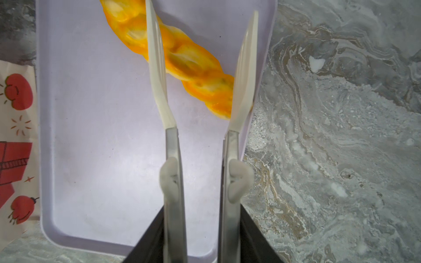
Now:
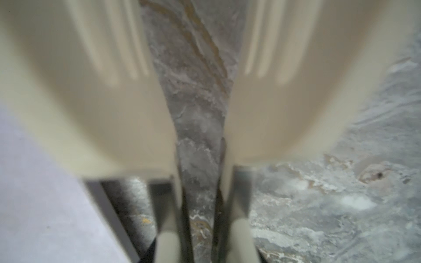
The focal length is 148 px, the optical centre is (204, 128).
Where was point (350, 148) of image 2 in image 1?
[337, 155]
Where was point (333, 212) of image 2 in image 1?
[326, 191]
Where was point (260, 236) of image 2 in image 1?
[289, 192]
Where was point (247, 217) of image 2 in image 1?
[287, 175]
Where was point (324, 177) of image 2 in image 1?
[325, 166]
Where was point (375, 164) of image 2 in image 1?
[347, 168]
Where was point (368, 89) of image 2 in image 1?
[344, 132]
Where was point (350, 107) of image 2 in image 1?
[338, 136]
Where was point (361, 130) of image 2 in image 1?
[342, 149]
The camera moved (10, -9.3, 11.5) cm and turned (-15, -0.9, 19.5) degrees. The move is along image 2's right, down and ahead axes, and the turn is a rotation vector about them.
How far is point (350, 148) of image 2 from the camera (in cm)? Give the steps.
Same point in image 1: (337, 155)
Lens distortion: small
Corrected for the turn = (337, 155) rotated by (15, 0.9, -19.5) degrees = (340, 69)
Disparity in y = 69 - 148 = -79 px
Pixels from centre = 69 - 128 = -59 px
Depth = (focal length · move down - pixels from centre · move ahead) / disparity = (148 · (-9.3) - (-59) · 11.5) / (-79) = (-1376.4 - (-678.5)) / (-79) = -697.9 / (-79) = 8.8 cm
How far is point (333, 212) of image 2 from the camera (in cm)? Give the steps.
Same point in image 1: (326, 191)
Lens distortion: small, but non-square pixels can throw off triangulation
Depth ≈ 10.7 cm
